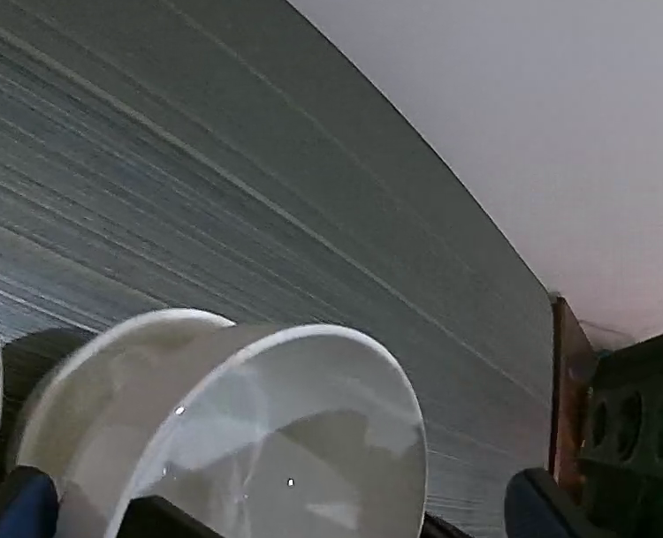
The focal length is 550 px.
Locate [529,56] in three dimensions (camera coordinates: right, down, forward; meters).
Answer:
(0.235, -0.251, 0.575)

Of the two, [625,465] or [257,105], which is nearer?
[625,465]

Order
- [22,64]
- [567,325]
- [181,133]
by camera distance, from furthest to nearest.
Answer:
[567,325], [181,133], [22,64]

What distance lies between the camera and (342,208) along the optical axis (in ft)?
1.235

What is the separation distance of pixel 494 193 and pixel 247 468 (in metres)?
0.711

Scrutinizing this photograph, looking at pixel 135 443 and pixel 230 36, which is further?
pixel 230 36

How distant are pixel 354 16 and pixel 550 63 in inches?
9.30

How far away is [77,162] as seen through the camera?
22.7 centimetres

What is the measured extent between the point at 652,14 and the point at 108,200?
575 mm

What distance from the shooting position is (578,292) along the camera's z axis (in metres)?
0.999

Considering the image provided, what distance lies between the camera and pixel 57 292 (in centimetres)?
21.3

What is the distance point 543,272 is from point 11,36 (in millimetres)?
944

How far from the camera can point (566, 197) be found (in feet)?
2.537

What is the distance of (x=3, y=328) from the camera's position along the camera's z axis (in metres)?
0.190

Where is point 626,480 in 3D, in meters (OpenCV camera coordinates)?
(0.063, 0.043, 0.096)

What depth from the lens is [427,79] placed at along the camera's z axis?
64.1cm

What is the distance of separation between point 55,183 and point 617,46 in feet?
1.938

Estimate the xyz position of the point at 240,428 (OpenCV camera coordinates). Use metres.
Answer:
(-0.029, 0.052, 0.171)

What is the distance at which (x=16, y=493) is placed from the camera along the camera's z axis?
9.0 cm

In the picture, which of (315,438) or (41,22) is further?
(41,22)

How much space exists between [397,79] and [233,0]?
36.6 cm

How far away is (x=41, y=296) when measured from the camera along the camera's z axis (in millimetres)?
206

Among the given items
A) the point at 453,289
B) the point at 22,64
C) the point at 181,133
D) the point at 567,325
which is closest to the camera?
the point at 22,64
